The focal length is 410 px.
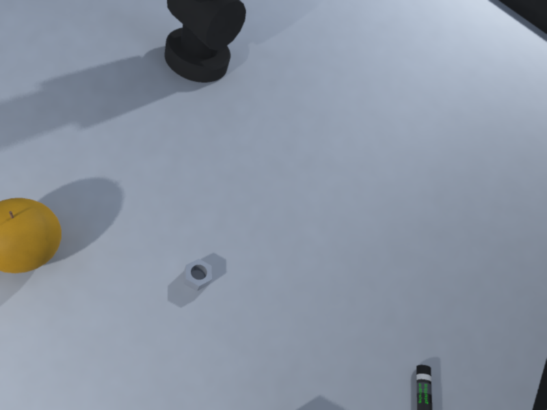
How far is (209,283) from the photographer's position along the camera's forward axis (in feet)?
1.693

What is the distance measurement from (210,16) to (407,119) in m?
0.463

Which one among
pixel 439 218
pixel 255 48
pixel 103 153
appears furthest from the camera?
pixel 255 48

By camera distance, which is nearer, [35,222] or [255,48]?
[35,222]

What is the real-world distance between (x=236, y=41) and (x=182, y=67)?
0.179 m

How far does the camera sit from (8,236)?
406 mm

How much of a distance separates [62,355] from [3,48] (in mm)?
486

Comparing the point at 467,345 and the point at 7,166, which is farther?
the point at 467,345

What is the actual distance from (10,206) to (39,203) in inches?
1.15

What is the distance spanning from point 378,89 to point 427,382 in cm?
60.2

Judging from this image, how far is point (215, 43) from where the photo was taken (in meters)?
0.666

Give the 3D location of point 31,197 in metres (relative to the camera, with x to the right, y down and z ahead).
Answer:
(-0.303, -0.010, 0.510)

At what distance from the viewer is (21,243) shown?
0.411m

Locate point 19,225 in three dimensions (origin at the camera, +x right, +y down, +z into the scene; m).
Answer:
(-0.258, 0.020, 0.413)

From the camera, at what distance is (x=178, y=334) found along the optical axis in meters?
0.476

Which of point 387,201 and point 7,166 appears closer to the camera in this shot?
point 7,166

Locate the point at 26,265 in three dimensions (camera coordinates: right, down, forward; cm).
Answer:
(-25.7, 6.3, 42.3)

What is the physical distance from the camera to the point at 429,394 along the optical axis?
513mm

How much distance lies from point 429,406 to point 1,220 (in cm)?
53.2

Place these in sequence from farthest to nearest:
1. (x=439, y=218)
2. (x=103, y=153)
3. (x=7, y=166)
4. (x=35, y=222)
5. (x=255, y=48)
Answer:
(x=255, y=48), (x=439, y=218), (x=103, y=153), (x=7, y=166), (x=35, y=222)

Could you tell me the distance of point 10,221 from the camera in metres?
0.411

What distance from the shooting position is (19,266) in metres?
0.420

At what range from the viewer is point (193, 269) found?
520mm
